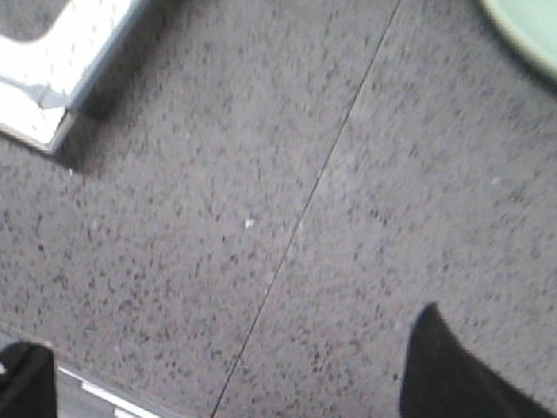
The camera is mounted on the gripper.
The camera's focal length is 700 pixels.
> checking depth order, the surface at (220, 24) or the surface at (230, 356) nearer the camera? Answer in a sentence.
The surface at (230, 356) sits closer.
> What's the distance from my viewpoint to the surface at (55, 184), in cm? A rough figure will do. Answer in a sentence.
The camera is 32 cm from the surface at (55, 184).
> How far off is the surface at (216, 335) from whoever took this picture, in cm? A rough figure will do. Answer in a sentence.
It's roughly 30 cm from the lens.
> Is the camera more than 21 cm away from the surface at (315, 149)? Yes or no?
Yes
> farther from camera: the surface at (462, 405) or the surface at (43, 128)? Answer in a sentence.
The surface at (43, 128), it's more distant.
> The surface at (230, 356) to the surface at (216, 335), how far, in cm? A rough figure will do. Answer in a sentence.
My estimate is 1 cm.
